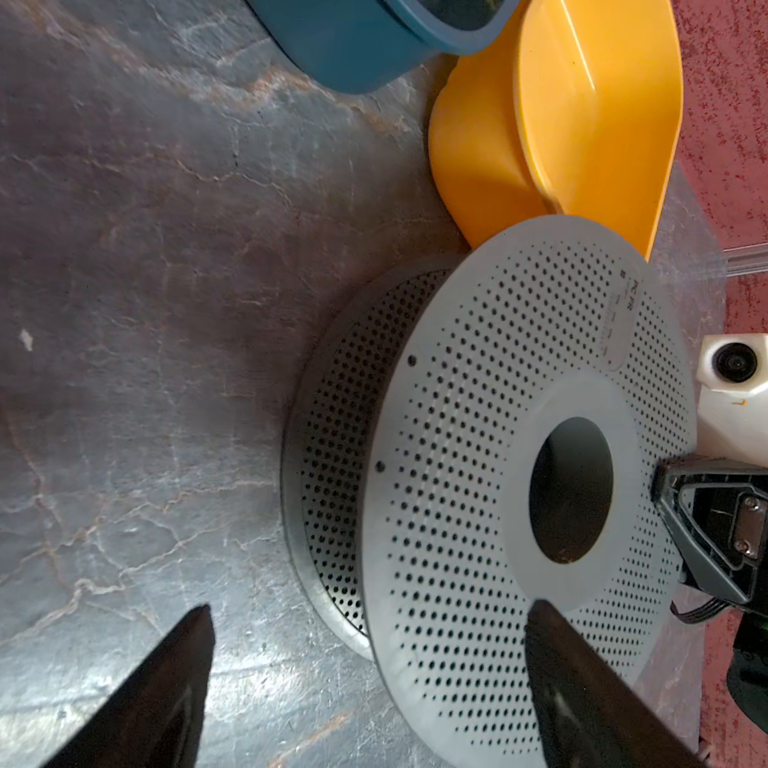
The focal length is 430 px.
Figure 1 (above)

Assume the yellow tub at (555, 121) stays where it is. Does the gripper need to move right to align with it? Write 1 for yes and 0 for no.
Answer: 1
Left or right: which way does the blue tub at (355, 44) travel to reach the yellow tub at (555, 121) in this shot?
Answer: right
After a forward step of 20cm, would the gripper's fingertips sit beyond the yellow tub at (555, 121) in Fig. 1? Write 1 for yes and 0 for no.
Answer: 0
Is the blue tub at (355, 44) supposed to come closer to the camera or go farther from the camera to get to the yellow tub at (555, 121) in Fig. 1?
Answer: farther
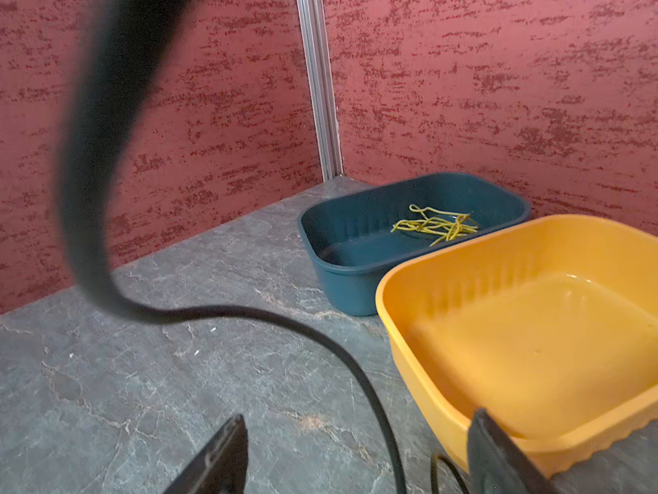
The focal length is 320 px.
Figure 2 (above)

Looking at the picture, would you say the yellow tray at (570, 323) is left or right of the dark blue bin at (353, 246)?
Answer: right
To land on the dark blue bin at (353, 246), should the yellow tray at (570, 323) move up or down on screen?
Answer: up
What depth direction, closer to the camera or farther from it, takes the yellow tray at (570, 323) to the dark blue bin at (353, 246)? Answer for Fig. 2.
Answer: farther
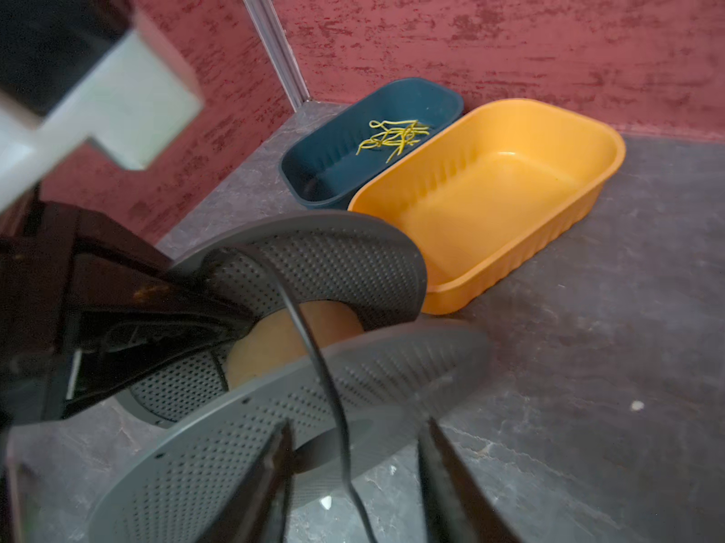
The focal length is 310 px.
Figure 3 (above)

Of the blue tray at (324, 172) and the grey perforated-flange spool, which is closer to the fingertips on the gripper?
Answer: the grey perforated-flange spool
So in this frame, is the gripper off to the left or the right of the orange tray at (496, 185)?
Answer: left
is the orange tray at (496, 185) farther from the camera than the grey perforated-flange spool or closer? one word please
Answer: farther
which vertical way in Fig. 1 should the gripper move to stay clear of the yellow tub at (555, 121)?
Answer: down
